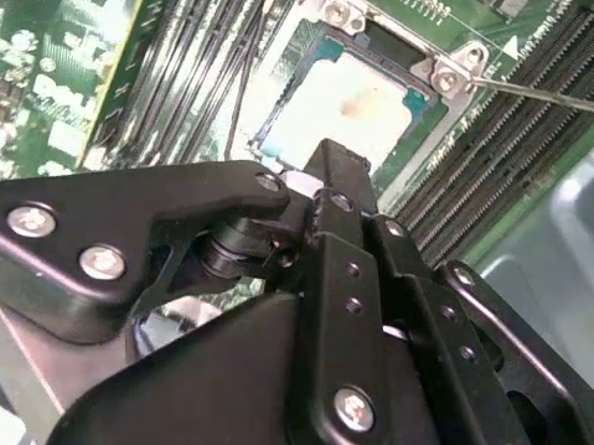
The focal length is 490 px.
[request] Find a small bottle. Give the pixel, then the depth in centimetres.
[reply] Can't see any small bottle.
